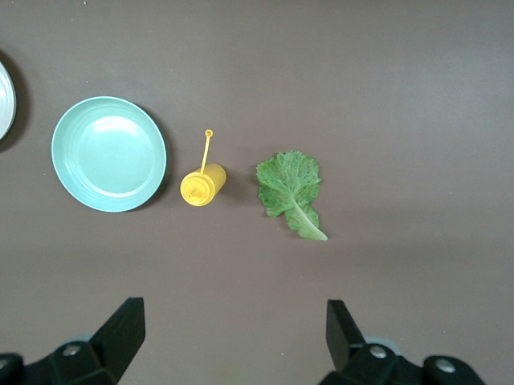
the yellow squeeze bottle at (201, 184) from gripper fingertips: 26.5 centimeters
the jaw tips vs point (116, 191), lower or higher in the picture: lower
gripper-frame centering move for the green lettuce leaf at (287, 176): right 6.4 centimeters; up 4.5 centimeters
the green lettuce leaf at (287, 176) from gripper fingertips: 39.4 centimeters
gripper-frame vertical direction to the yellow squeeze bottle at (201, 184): up
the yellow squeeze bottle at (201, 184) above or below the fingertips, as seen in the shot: above
